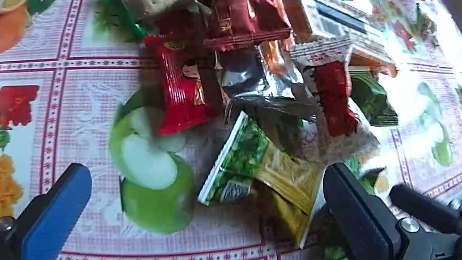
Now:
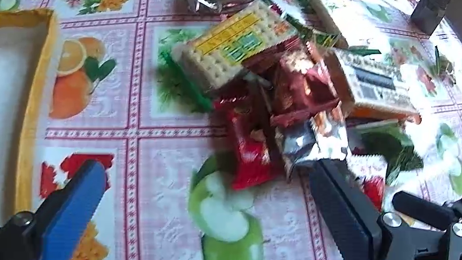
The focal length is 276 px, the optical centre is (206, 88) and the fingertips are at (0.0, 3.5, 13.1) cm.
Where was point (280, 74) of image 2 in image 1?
out of view
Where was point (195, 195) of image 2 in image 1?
[118, 131]
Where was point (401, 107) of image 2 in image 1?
[372, 52]
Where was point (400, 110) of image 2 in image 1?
[372, 55]
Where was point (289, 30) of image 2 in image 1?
out of view
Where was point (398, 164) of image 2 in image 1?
[368, 115]
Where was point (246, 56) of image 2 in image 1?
out of view
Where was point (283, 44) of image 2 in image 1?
out of view
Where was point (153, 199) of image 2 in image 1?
[73, 134]
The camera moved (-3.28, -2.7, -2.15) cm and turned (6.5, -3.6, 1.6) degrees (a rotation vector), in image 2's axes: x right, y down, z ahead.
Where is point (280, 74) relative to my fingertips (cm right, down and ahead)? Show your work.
In image 1: out of view, so can't triangulate
Estimated depth: about 17.7 cm
Right of the camera: about 4.9 cm
Down from the camera: about -0.9 cm
From the fingertips = (right, down, depth) - fingertips = (4.9, -0.9, 17.7) - (0.0, 3.5, 13.1) = (4.9, -4.4, 4.6) cm
Would closing now pinch that exact spot? no
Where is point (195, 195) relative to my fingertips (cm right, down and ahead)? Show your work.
In image 1: (118, 131)
Lens distortion: small
With the camera's turn undone = (118, 131) rotated by (-6.5, 3.6, -1.6) degrees = (137, 165)
Parallax in x = 137 - 195 = -58 px
Pixels from centre = 137 - 206 = -69 px
Depth = (focal length * move right - pixels from centre * move ahead) / parallax = (276 * (-3.28) - (-69) * (-2.15)) / (-58) = (-905.28 - 148.35) / (-58) = -1053.63 / (-58) = 18.2 cm
Right of the camera: about -0.7 cm
Down from the camera: about 7.4 cm
From the fingertips = (right, down, depth) - fingertips = (-0.7, 7.4, 18.2) - (0.0, 3.5, 13.1) = (-0.7, 3.9, 5.1) cm
Would closing now pinch that exact spot? no
